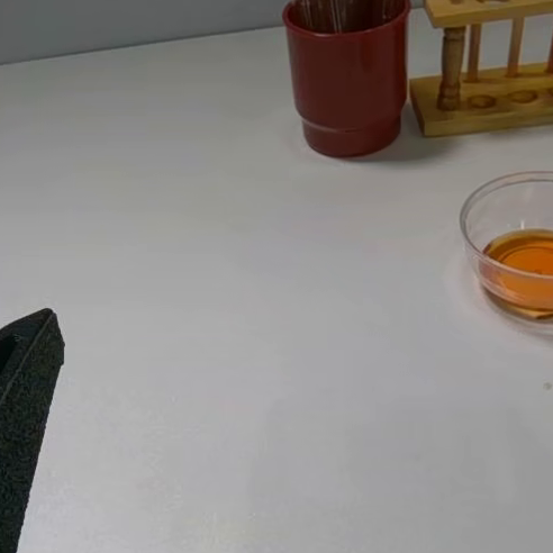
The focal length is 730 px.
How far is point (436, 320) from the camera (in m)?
0.39
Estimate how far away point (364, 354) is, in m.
0.38
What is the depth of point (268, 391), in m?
0.37
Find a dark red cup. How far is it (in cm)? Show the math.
Location: (347, 69)
Opposite edges: (291, 70), (406, 70)
Apparent size = 406 - 291 = 115 px
True size ≈ 7.5 cm
Depth = focal length × true size / apparent size = 730 × 7.5 / 115 = 47.6 cm
